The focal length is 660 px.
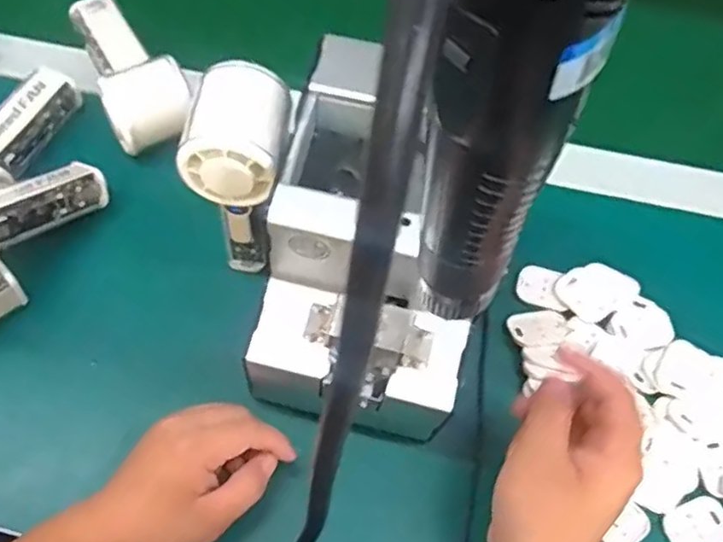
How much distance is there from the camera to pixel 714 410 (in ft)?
1.506

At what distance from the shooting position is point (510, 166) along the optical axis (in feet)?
0.655

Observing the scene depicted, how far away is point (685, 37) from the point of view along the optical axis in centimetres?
100.0

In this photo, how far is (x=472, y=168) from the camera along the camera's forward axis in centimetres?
19.3

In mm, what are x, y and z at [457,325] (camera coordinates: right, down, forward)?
(54, 35, 396)

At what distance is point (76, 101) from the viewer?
519 millimetres

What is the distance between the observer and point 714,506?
1.423ft

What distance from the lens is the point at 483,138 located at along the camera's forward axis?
0.184m

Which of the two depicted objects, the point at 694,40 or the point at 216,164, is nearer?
the point at 216,164

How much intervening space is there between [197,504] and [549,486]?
0.192m

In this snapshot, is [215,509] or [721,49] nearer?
[215,509]

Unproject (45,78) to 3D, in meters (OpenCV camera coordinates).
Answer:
(-0.248, -0.147, 0.517)

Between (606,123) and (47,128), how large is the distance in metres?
0.838

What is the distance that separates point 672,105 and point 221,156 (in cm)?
86.3

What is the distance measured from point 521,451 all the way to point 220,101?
257mm

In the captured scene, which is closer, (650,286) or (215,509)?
(215,509)

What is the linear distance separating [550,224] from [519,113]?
0.501 metres

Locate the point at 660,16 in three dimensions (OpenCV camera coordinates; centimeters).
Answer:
(38.0, -31.9, 99.6)

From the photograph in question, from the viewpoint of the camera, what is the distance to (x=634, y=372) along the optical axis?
473mm

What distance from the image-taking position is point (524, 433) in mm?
365

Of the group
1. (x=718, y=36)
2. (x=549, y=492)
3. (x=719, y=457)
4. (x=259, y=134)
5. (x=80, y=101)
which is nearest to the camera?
(x=549, y=492)

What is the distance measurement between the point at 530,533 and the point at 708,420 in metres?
0.184

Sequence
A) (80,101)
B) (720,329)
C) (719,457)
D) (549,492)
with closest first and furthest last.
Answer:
(549,492)
(719,457)
(80,101)
(720,329)
